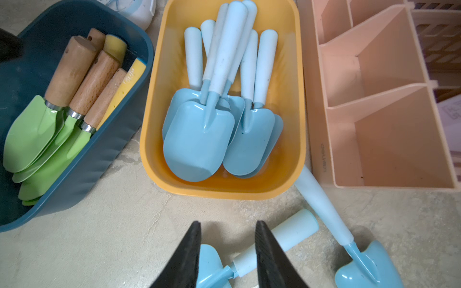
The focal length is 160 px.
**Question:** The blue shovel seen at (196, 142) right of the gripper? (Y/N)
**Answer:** N.

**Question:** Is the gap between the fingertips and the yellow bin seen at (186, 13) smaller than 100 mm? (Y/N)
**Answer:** N.

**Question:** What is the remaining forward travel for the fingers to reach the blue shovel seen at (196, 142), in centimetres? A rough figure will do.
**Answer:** Around 11 cm.

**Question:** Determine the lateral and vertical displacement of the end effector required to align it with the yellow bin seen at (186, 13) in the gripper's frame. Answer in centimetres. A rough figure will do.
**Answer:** Left: 6 cm, up: 14 cm.

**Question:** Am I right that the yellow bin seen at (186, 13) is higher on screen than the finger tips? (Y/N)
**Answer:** Y.

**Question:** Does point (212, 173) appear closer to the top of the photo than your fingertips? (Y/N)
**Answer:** Y.

